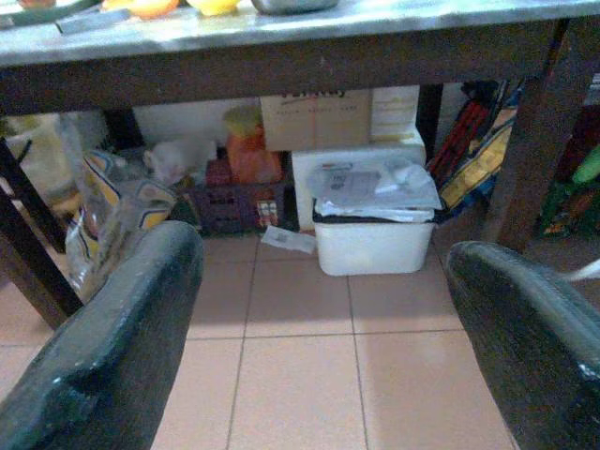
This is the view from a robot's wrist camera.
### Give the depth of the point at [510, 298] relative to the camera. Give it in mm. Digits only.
74

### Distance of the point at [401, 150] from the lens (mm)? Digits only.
1074

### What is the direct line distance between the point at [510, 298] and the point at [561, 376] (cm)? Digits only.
1.7

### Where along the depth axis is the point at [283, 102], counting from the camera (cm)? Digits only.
101.4

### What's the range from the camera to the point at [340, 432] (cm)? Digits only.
77.9

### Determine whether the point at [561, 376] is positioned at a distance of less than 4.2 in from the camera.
Yes

